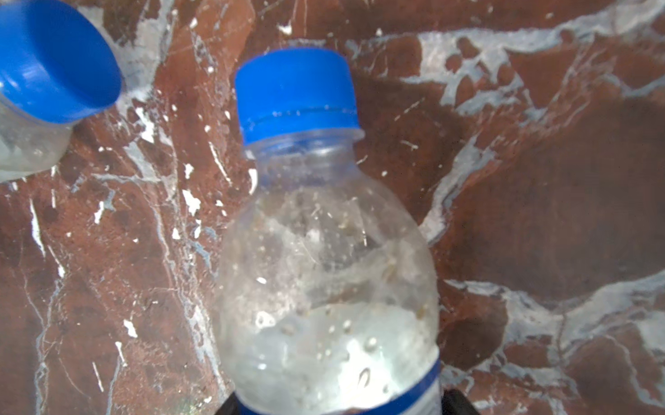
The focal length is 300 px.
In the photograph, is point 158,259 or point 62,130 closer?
point 62,130

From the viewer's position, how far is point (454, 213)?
10.2cm

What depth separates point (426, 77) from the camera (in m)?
0.10

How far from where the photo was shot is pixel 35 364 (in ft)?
0.52

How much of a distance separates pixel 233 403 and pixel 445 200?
0.09m

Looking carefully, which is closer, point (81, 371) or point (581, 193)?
point (581, 193)

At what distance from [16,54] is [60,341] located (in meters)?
0.13

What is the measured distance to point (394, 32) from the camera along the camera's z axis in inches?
3.89

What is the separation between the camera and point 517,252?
0.324ft

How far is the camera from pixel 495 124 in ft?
0.31

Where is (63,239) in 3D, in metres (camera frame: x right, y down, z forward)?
(-0.121, 0.014, 0.141)

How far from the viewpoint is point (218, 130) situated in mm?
116

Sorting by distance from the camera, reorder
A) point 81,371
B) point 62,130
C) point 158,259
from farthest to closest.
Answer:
point 81,371 → point 158,259 → point 62,130

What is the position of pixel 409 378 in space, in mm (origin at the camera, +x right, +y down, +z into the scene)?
(19, 40, 73)

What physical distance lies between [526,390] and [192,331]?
0.442 feet

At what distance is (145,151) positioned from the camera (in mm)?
125

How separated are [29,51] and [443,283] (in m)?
0.14

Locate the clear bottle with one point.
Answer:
(323, 284)
